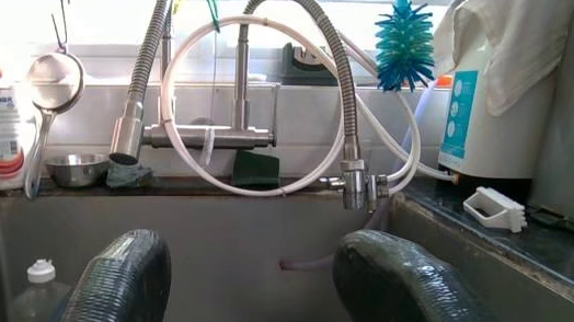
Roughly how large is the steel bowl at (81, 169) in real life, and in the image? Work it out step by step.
Physical size ~ 7.4 cm
Edge pixels: (48, 172), (108, 168)
Size in the image = sqrt((108 - 48)**2 + (172 - 168)**2) = 60 px
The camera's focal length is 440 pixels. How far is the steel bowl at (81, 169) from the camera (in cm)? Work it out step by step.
Depth = focal length * physical size / size in the image = 440 * 7.4 / 60 = 54.3 cm
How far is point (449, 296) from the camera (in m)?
0.067
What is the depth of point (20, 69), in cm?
54.2
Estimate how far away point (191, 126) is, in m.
0.555
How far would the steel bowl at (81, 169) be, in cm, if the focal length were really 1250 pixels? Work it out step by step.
Depth = focal length * physical size / size in the image = 1250 * 7.4 / 60 = 154.2 cm
